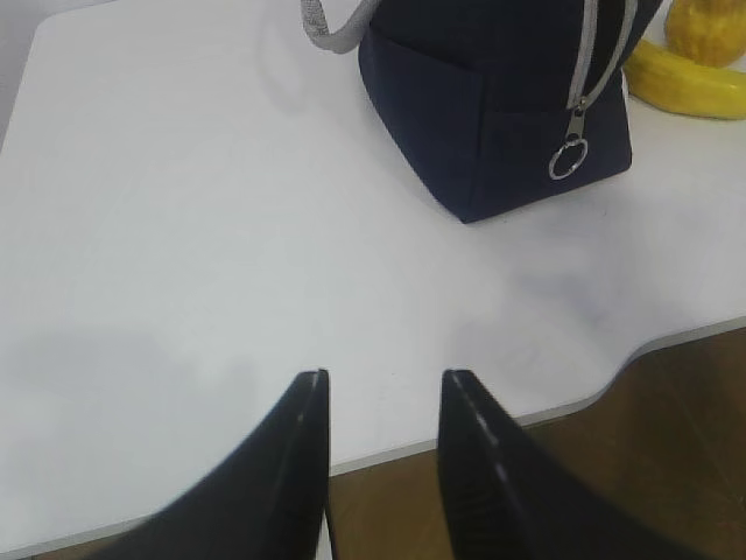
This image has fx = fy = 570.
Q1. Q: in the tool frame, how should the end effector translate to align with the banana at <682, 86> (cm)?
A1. 23.4 cm to the right and 3.8 cm up

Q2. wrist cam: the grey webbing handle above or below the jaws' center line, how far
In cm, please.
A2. 7.1 cm up

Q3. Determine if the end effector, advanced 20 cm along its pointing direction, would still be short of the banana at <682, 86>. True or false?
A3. true

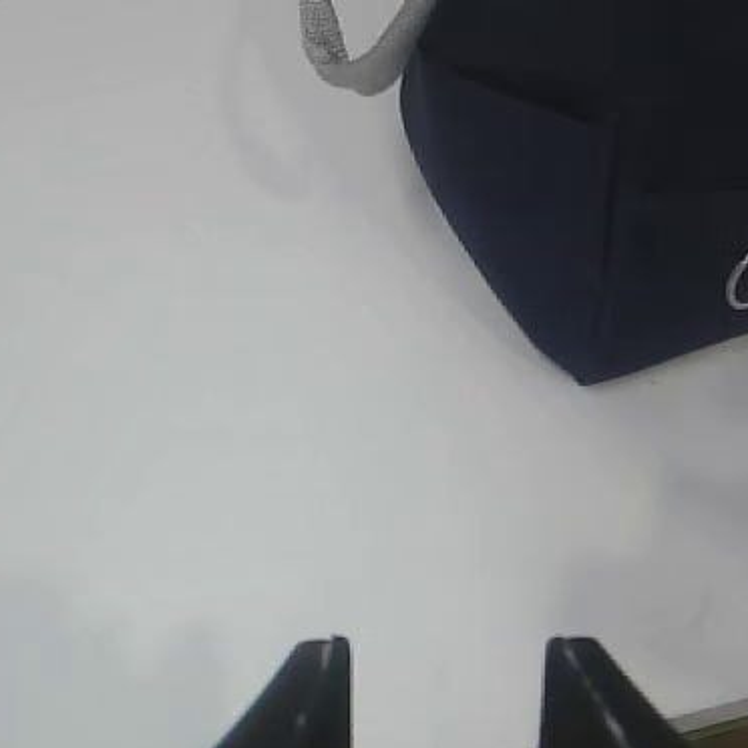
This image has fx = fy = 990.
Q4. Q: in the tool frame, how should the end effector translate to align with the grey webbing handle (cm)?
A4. 2.3 cm to the left and 7.2 cm up

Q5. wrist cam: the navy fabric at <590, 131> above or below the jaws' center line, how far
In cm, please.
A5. 5.2 cm up

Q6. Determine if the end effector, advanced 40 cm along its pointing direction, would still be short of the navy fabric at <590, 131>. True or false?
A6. false

